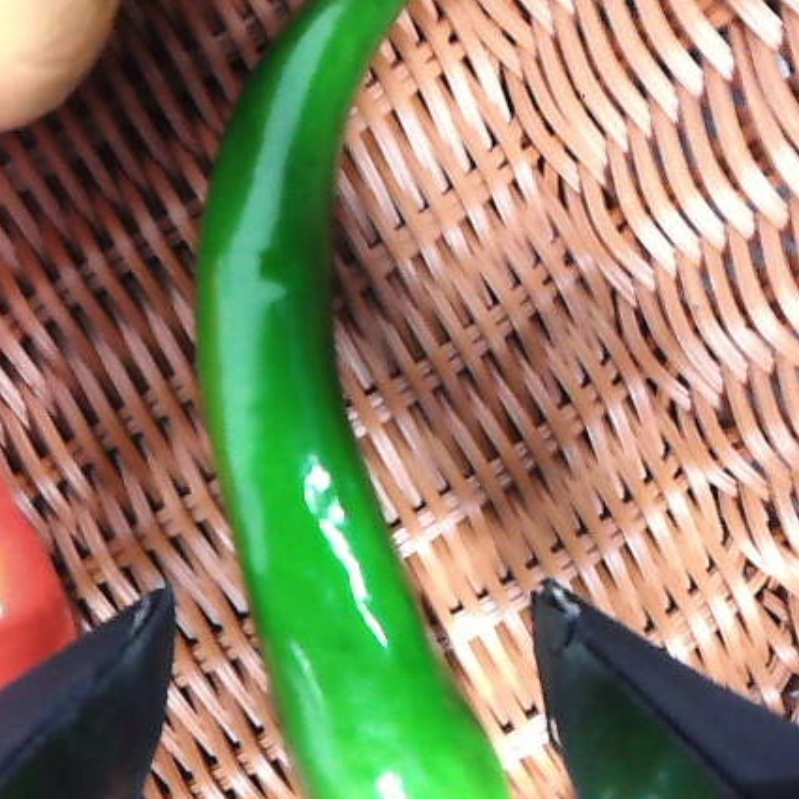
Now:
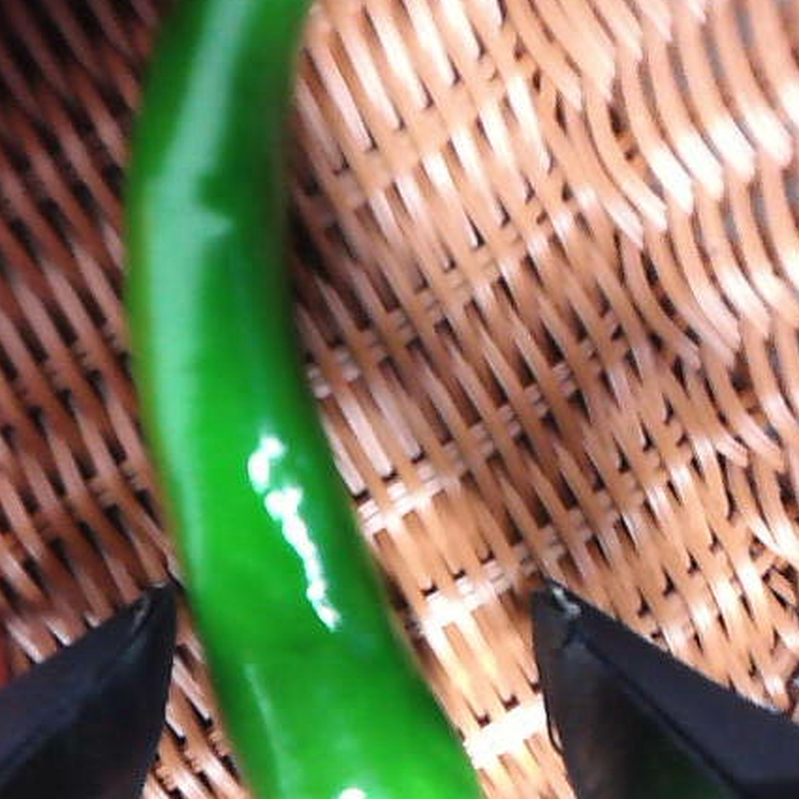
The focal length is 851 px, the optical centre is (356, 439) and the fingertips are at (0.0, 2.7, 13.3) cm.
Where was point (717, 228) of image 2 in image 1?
[697, 288]
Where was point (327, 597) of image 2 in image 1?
[370, 604]
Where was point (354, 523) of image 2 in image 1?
[391, 544]
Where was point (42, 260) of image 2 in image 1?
[121, 322]
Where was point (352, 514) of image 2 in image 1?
[388, 537]
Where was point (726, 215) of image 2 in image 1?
[704, 277]
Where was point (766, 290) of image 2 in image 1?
[740, 340]
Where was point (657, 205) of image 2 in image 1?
[645, 270]
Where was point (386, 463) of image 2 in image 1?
[416, 495]
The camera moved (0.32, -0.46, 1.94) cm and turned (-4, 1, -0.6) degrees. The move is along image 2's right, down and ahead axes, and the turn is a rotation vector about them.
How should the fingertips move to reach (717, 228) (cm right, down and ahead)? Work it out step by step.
Match in image 1: (697, 288)
Lens distortion: small
With the camera's turn undone = (697, 288) rotated by (4, -1, 0.6) degrees = (687, 231)
Disparity in x = 687 - 717 = -30 px
Pixels from centre = 687 - 356 = 331 px
Depth = (focal length × move right - pixels from centre × move ahead) / disparity = (851 × 0.32 - 331 × 1.94) / (-30) = (272.32 - 642.14) / (-30) = -369.82 / (-30) = 12.3 cm
Right of the camera = (x - centre x) × depth / focal length = (717 - 356) × 12.3 / 851 = 5.2 cm
Down from the camera = (y - centre y) × depth / focal length = (228 - 439) × 12.3 / 851 = -3.0 cm
From the fingertips = (right, down, depth) - fingertips = (5.2, -3.0, 12.3) - (0.0, 2.7, 13.3) = (5.2, -5.7, -1.0) cm
Between the fingers? no
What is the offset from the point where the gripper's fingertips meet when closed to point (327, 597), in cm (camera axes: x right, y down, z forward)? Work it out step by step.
Match in image 1: (370, 604)
Lens distortion: small
With the camera's turn undone = (370, 604) rotated by (4, -1, 0.6) degrees = (354, 543)
Disparity in y = 543 - 597 = -54 px
Pixels from centre = 543 - 439 = 104 px
Depth = (focal length × move down - pixels from centre × move ahead) / disparity = (851 × (-0.46) - 104 × 1.94) / (-54) = (-391.46 - 201.76) / (-54) = -593.22 / (-54) = 11.0 cm
Right of the camera = (x - centre x) × depth / focal length = (327 - 356) × 11.0 / 851 = -0.4 cm
Down from the camera = (y - centre y) × depth / focal length = (597 - 439) × 11.0 / 851 = 2.0 cm
From the fingertips = (right, down, depth) - fingertips = (-0.4, 2.0, 11.0) - (0.0, 2.7, 13.3) = (-0.4, -0.7, -2.3) cm
Between the fingers? maybe
